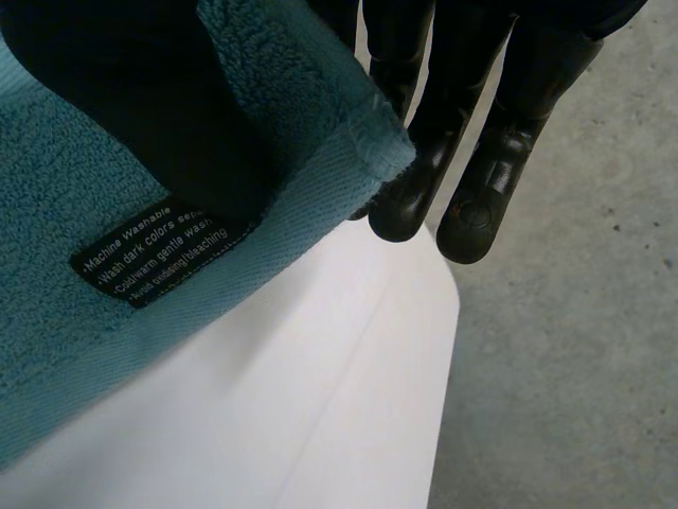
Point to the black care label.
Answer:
[159,248]

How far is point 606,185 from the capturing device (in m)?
0.520

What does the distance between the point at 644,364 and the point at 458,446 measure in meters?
0.358

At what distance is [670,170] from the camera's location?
486 millimetres

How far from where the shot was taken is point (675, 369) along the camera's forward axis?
1.876 ft

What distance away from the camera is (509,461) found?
76.0 centimetres

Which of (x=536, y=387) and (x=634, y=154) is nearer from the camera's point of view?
(x=634, y=154)

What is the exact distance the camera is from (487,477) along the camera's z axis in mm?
792

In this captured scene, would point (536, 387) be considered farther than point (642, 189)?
Yes

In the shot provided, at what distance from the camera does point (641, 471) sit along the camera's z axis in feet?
2.134

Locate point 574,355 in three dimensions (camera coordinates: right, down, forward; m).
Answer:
(0.361, 0.158, 0.625)

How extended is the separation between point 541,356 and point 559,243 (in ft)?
0.629

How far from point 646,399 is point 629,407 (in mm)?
28

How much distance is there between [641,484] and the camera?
25.94 inches

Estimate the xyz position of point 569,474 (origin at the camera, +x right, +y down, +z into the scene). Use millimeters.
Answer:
(404, 385, 713)

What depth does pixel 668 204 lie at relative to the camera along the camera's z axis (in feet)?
1.639

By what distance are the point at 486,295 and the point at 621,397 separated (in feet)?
0.810
